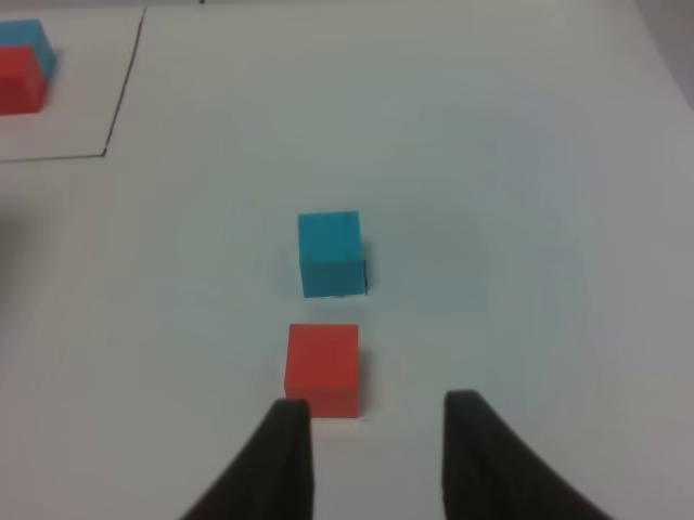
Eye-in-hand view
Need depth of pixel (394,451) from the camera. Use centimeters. 37.4 cm
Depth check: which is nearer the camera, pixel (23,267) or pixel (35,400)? pixel (35,400)
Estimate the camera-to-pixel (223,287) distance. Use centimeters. 44.9 cm
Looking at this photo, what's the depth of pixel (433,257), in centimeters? 46.1 cm
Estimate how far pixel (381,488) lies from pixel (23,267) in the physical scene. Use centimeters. 29.3 cm
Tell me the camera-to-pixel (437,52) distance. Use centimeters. 61.4 cm
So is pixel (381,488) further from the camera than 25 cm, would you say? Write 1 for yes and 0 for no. 1
